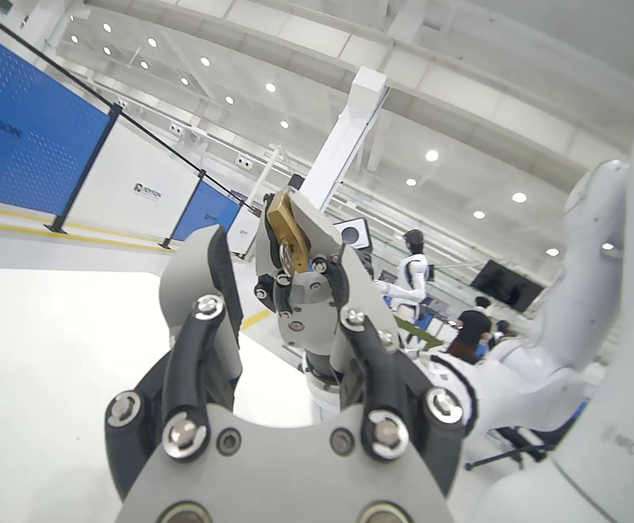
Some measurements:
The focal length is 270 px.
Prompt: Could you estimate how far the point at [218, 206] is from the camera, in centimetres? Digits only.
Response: 401.0

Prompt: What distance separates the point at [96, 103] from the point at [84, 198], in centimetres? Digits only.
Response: 78.8

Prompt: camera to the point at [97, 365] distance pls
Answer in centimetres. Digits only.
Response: 31.6

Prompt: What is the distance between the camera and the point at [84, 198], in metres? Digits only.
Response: 2.067

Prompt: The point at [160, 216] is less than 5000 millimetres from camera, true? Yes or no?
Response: yes

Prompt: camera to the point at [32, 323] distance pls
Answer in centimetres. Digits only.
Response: 30.4

